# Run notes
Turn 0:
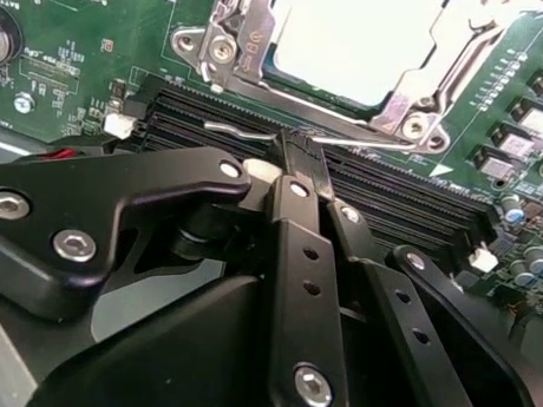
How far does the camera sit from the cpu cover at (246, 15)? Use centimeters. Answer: Roughly 13.9 cm from the viewpoint.
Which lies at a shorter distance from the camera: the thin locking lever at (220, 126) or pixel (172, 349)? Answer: Looks like pixel (172, 349).
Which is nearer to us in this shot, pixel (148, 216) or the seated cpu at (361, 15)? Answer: Going with pixel (148, 216).
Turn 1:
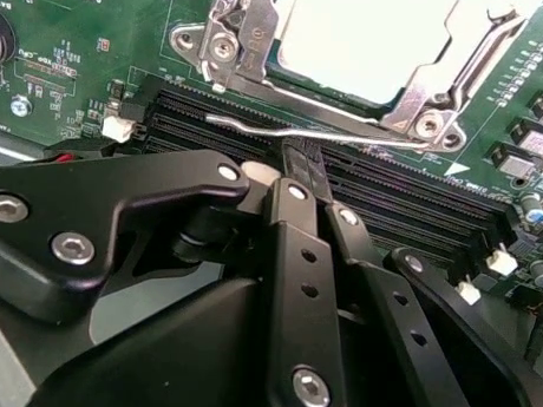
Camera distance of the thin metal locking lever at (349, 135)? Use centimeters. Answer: Estimated at 16.0 cm.
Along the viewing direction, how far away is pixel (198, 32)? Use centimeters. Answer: It's about 14.2 cm away.
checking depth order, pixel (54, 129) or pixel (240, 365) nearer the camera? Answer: Should be pixel (240, 365).
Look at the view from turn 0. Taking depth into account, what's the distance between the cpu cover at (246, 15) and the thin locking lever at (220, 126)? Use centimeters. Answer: About 4.1 cm, straight-line.
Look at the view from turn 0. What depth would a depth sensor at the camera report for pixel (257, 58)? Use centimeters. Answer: The camera is 14.6 cm from pixel (257, 58).
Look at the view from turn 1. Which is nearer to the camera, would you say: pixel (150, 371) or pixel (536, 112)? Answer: pixel (150, 371)
